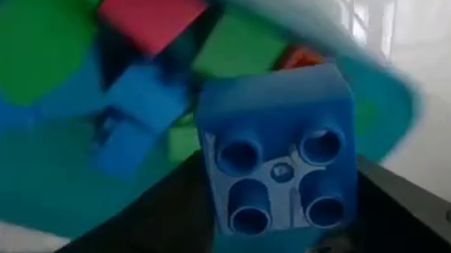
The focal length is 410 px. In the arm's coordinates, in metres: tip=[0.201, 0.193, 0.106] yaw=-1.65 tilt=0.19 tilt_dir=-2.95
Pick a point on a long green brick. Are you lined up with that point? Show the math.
Long green brick: pixel (241, 49)
Going straight down, the gripper lands at: (285, 172)
Error right in the image: about -0.008 m
Error up in the image: about 0.000 m
Image right, in the arm's axes = (cos(yaw), sin(yaw)) = (cos(-1.65), sin(-1.65)) = (-0.079, -0.997)
Image up, in the arm's axes = (-sin(yaw), cos(yaw)) = (0.997, -0.079)
Move = error right * image right + error up * image up = -0.008 * (-0.079, -0.997) + 0.000 * (0.997, -0.079) = (0.001, 0.008) m
New position = tip + move = (0.201, 0.193) + (0.001, 0.008) = (0.202, 0.201) m
Distance to move = sqrt(0.001^2 + 0.008^2) = 0.008 m
Lined up (within 0.02 m)? 0.008 < 0.02, so yes
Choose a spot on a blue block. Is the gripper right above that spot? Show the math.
Blue block: pixel (276, 117)
Going straight down, the gripper lands at: (285, 172)
Error right in the image: about -0.005 m
Error up in the image: about 0.028 m
Image right, in the arm's axes = (cos(yaw), sin(yaw)) = (cos(-1.65), sin(-1.65)) = (-0.079, -0.997)
Image up, in the arm's axes = (-sin(yaw), cos(yaw)) = (0.997, -0.079)
Move = error right * image right + error up * image up = -0.005 * (-0.079, -0.997) + 0.028 * (0.997, -0.079) = (0.028, 0.003) m
New position = tip + move = (0.201, 0.193) + (0.028, 0.003) = (0.229, 0.196) m
Distance to move = sqrt(0.028^2 + 0.003^2) = 0.028 m
Lined up (within 0.02 m)? 0.028 >= 0.02, so no
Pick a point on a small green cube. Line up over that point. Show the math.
Small green cube: pixel (23, 48)
Going straight down, the gripper lands at: (285, 172)
Error right in the image: about -0.083 m
Error up in the image: about 0.015 m
Image right, in the arm's axes = (cos(yaw), sin(yaw)) = (cos(-1.65), sin(-1.65)) = (-0.079, -0.997)
Image up, in the arm's axes = (-sin(yaw), cos(yaw)) = (0.997, -0.079)
Move = error right * image right + error up * image up = -0.083 * (-0.079, -0.997) + 0.015 * (0.997, -0.079) = (0.022, 0.082) m
New position = tip + move = (0.201, 0.193) + (0.022, 0.082) = (0.223, 0.275) m
Distance to move = sqrt(0.022^2 + 0.082^2) = 0.085 m
Lined up before moving (within 0.02 m)? 0.085 >= 0.02, so no
